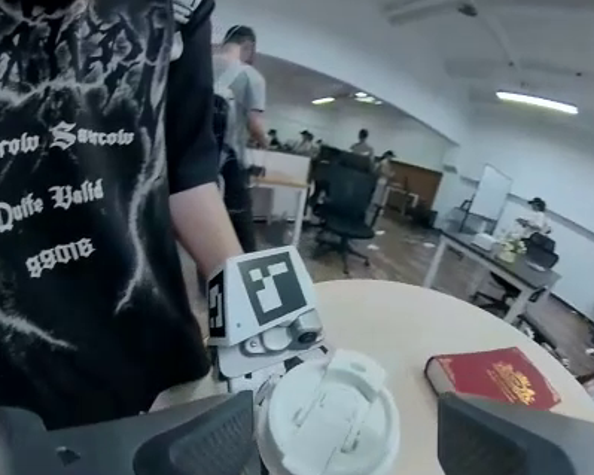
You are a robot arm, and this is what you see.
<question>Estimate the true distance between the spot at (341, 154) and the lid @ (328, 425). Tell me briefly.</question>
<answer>approx 2.60 meters</answer>
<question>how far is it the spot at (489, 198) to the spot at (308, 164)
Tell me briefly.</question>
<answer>About 3.29 meters apart.</answer>
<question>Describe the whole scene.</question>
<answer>In a large room with white walls and ceiling lights, a white-lidded cup and a red book with gold decoration sit on a light-coloured table. A person in a black T-shirt with white lettering stands at the left, their arm reaching down to a device with black-and-white markers. Behind them are other people, desks and dark office chairs.</answer>
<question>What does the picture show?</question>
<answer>A gripper is close to a cup with a white lid on a pale table, with a red book nearby and a person in a black printed T-shirt standing alongside.</answer>
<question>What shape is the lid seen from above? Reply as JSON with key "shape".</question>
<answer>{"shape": "round"}</answer>
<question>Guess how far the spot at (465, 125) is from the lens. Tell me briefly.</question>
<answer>4.11 meters from the camera.</answer>
